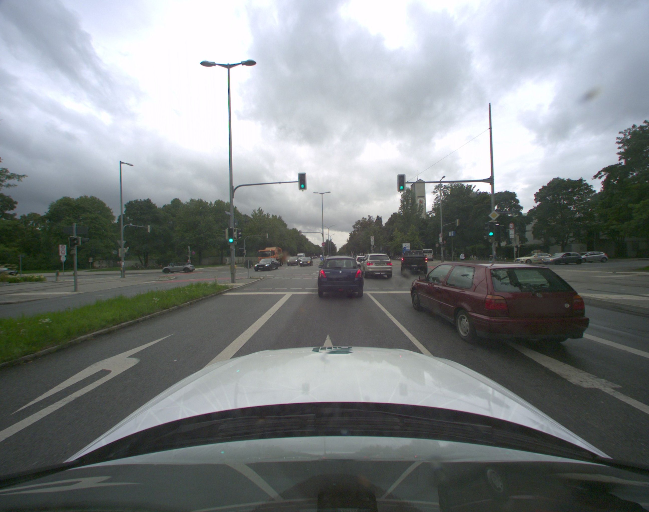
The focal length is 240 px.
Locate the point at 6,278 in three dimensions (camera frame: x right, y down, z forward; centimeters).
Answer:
(-2597, 187, 1952)

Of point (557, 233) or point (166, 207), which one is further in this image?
point (166, 207)

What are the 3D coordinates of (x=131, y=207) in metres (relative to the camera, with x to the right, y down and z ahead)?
(-36.82, -8.61, 45.19)

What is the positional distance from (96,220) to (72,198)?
40.7 feet

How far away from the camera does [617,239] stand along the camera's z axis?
38676mm

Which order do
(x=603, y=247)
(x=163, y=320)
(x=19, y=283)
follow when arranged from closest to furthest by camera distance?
1. (x=163, y=320)
2. (x=19, y=283)
3. (x=603, y=247)

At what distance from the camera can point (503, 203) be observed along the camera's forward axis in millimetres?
41274

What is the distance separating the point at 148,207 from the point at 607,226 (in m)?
63.8

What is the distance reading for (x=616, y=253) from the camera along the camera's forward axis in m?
42.3

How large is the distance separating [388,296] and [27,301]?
51.0ft

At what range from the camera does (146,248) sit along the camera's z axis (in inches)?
1897

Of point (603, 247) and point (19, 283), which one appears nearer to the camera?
point (19, 283)

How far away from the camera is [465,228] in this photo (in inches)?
1893

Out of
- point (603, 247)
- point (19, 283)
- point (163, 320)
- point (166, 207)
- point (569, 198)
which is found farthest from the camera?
point (166, 207)

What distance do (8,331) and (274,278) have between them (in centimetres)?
1291

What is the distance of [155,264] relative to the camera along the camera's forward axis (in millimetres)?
46604

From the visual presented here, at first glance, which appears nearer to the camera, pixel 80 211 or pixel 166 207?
pixel 80 211

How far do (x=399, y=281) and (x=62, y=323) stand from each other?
42.3 feet

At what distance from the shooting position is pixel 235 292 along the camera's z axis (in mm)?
10209

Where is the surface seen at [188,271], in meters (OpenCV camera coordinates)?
(-19.69, 2.40, 34.11)

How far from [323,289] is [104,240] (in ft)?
228

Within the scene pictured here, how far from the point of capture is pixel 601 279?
11.9 m

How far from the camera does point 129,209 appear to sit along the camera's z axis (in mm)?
44958
